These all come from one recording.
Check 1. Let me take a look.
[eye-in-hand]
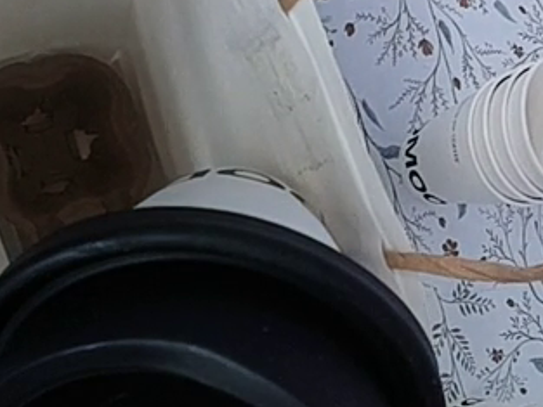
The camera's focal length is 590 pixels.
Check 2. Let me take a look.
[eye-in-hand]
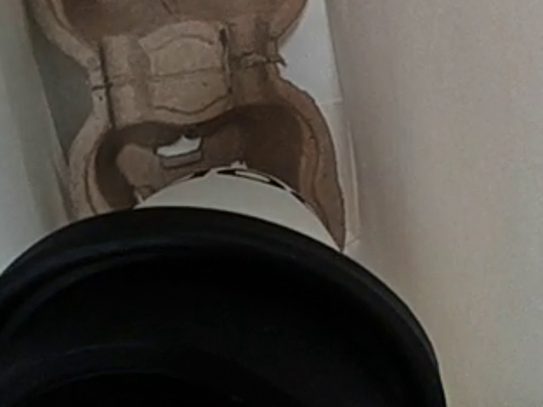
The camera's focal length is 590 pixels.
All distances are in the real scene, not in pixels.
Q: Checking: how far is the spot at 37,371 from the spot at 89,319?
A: About 0.9 centimetres
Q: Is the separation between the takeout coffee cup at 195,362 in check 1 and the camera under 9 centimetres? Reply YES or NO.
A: YES
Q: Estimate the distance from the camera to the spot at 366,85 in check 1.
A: About 46.3 centimetres
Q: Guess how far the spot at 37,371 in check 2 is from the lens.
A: About 6.6 centimetres
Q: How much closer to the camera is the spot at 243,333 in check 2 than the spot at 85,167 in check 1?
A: 27.1 centimetres
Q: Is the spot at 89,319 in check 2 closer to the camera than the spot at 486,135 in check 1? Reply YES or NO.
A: YES
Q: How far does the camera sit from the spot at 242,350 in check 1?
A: About 7.0 centimetres
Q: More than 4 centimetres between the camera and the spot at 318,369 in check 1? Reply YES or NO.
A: YES
